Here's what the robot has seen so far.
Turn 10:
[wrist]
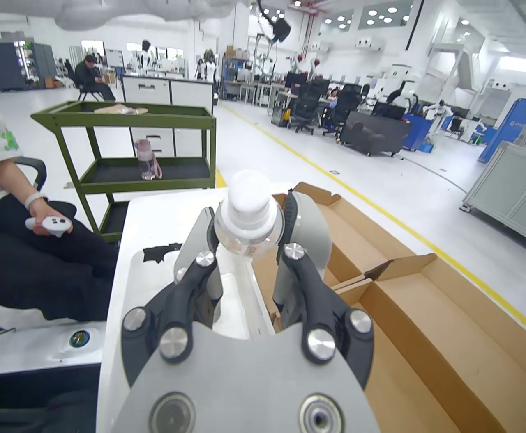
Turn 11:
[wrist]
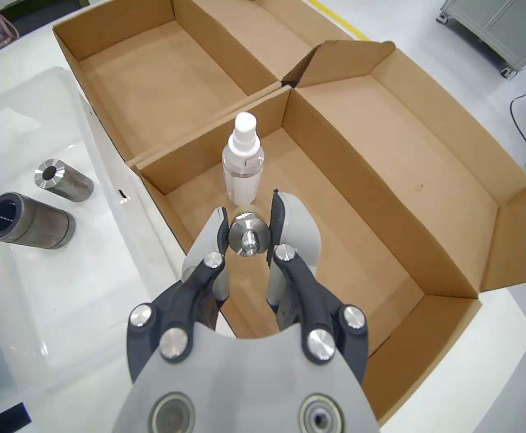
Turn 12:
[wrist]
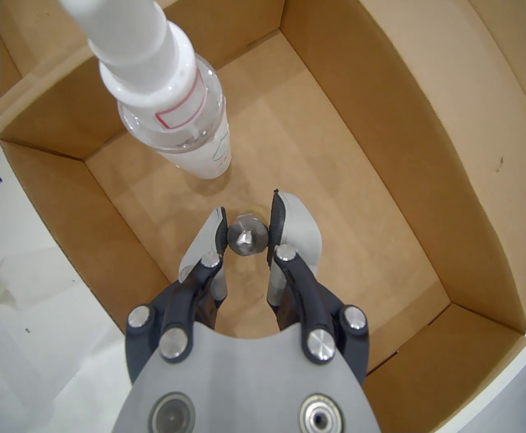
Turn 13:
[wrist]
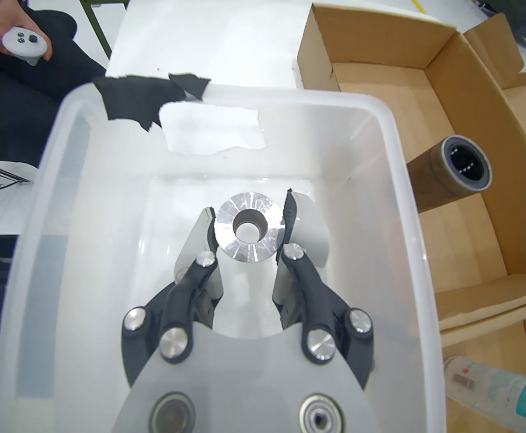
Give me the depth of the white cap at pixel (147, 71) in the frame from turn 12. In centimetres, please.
~5 cm
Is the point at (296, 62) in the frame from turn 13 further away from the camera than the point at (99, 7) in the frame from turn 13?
no
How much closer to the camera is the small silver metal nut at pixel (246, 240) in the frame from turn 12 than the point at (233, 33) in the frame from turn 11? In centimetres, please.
16 cm
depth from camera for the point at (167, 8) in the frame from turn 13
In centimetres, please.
~29 cm
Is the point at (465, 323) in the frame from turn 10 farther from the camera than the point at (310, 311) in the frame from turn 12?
yes
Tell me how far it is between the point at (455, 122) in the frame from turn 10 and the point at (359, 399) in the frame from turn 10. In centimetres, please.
~795 cm
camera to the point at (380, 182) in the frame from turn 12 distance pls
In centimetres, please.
~17 cm
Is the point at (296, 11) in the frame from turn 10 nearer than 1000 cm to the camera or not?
yes
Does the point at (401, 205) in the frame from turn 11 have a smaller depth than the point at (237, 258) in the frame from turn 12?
no
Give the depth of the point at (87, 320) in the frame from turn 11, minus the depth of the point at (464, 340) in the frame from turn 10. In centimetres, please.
-9 cm
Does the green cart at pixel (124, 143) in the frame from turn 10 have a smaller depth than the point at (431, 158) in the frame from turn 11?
no
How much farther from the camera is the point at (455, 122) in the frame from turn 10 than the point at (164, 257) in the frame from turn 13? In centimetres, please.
498 cm
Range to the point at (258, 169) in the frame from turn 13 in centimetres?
~19 cm
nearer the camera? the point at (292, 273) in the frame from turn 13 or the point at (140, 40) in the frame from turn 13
the point at (292, 273) in the frame from turn 13
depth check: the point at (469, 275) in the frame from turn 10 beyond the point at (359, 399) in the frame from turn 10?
yes
